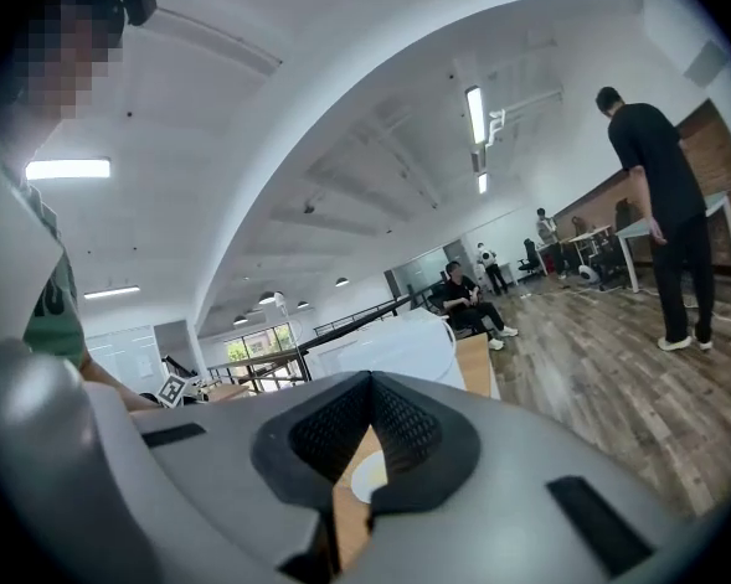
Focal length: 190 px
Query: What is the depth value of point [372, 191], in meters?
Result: Approx. 4.261 meters.
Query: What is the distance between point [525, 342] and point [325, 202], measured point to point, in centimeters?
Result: Approx. 470.2 centimeters.
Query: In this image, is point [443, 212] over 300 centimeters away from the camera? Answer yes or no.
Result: Yes.
